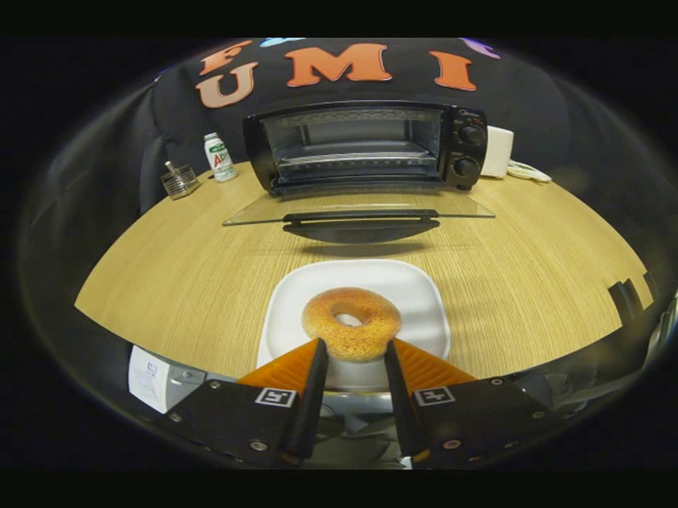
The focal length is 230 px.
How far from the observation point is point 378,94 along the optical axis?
0.662 m

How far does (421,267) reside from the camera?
0.723 feet

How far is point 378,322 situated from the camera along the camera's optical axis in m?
0.147

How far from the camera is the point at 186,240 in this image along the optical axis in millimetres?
340

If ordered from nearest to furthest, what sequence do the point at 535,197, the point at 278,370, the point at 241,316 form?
the point at 278,370 → the point at 241,316 → the point at 535,197

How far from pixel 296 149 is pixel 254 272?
34.0cm

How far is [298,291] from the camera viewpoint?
0.681 feet

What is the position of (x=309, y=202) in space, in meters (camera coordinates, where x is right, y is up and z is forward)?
(-0.050, 0.100, 0.376)

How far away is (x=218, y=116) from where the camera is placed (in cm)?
77.2

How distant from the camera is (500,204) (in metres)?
0.319

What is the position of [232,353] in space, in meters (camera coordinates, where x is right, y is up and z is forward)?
(-0.092, -0.095, 0.163)

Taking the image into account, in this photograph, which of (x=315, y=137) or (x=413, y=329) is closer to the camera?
(x=413, y=329)

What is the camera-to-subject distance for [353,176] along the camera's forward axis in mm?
360

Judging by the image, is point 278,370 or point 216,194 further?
point 216,194

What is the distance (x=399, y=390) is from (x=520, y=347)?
0.131 m

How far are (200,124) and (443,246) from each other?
1.226 m

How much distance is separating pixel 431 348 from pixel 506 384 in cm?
8.5

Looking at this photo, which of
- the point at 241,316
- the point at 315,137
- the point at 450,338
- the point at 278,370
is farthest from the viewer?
the point at 315,137

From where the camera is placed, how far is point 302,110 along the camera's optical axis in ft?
0.905

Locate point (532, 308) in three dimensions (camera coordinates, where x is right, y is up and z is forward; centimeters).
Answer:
(17.9, -5.7, 15.2)

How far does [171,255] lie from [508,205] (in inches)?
22.86

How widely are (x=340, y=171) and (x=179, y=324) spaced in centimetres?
34.1
